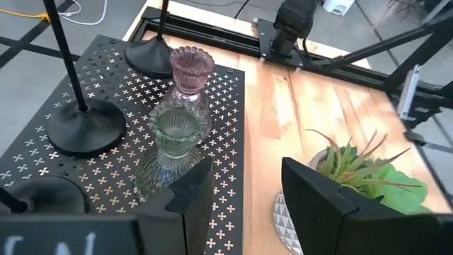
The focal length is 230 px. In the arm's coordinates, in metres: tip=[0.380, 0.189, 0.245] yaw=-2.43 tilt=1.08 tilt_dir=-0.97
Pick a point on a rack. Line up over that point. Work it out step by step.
Rack: at (220, 92)
Where the gripper would land: (212, 240)
Error right in the image ≈ 0.001 m
Error up in the image ≈ 0.187 m
Image right, in the arm's axes = (cos(yaw), sin(yaw)) = (cos(-2.43), sin(-2.43)) = (-0.757, -0.653)
Image up, in the arm's axes = (-sin(yaw), cos(yaw)) = (0.653, -0.757)
Move = error right × image right + error up × image up = 0.001 × (-0.757, -0.653) + 0.187 × (0.653, -0.757) = (0.121, -0.142) m
Target = tip + move = (0.380, 0.189) + (0.121, -0.142) = (0.501, 0.047) m
Distance to move = √(0.121² + (-0.142)²) = 0.187 m
Lined up before moving (within 0.02 m)? 0.187 ≥ 0.02, so no
